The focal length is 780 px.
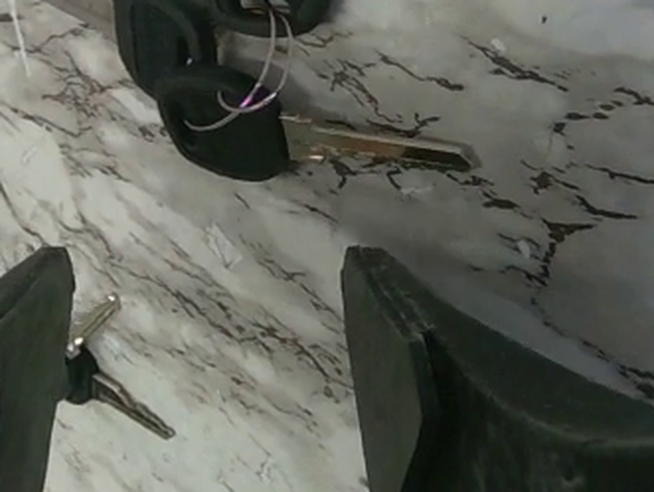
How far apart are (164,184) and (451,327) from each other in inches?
3.97

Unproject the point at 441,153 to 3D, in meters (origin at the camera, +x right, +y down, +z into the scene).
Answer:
(0.020, -0.016, 0.136)

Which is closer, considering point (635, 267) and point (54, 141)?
point (635, 267)

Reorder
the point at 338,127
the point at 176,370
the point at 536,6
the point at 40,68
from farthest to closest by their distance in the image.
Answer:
1. the point at 176,370
2. the point at 40,68
3. the point at 338,127
4. the point at 536,6

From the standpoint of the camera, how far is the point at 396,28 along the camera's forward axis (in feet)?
0.430

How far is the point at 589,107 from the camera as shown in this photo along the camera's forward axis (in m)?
0.119

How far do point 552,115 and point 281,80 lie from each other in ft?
0.171

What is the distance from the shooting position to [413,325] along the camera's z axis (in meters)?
0.103

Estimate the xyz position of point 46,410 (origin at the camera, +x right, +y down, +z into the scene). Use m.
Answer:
(-0.045, 0.027, 0.125)

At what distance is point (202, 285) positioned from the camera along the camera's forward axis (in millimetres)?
191

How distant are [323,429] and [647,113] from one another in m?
0.107

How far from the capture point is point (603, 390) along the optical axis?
3.32 inches

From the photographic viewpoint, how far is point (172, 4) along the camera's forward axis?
145 millimetres

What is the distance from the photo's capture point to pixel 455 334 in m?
0.100

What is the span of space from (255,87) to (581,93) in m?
0.056

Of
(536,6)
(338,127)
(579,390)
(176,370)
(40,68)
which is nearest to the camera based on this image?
(579,390)

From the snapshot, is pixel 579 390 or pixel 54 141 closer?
pixel 579 390

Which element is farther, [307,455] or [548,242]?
[307,455]

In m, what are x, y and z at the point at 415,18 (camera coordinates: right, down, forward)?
(0.015, -0.038, 0.128)

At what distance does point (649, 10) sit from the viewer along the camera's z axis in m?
0.108

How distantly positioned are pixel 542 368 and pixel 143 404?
16.5 cm

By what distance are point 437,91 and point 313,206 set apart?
0.039 meters

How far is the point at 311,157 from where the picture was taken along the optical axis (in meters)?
0.150
